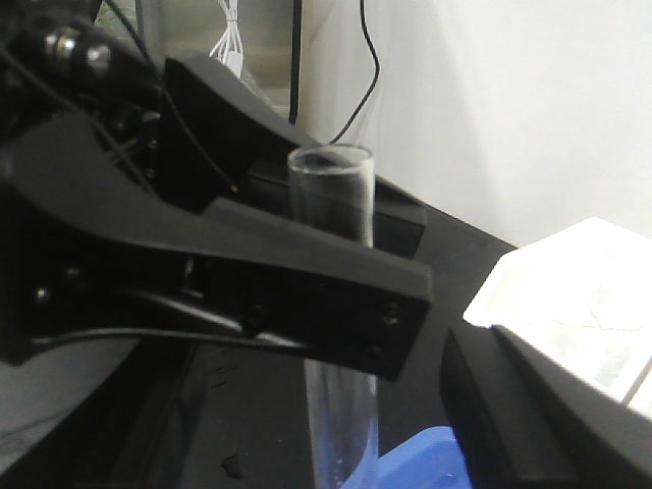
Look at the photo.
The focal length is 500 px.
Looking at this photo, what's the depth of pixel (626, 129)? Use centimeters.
63.8
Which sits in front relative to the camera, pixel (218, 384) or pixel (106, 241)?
pixel (106, 241)
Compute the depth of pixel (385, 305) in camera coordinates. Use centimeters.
9.1
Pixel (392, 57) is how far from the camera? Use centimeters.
92.2
